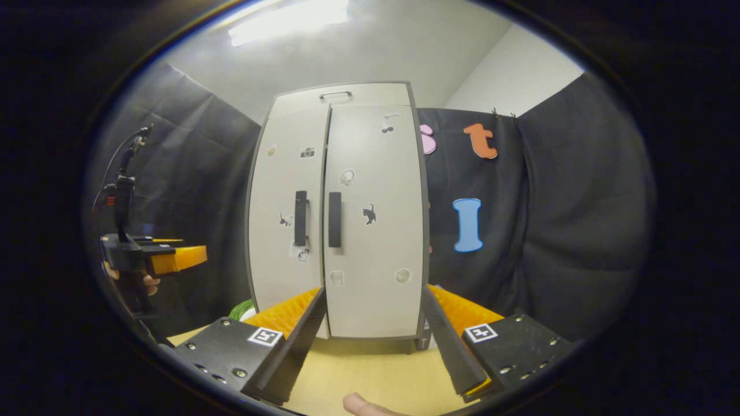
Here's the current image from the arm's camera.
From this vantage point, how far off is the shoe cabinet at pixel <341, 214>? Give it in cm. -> approx. 47.4 centimeters
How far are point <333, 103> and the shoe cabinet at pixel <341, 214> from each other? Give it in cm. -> approx. 43.5 centimeters
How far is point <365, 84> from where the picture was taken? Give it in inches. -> approx. 21.1 inches
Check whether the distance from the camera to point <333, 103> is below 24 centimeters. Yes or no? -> no
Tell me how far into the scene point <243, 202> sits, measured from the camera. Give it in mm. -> approx. 716 millimeters
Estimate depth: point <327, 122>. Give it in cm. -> approx. 49.8 centimeters
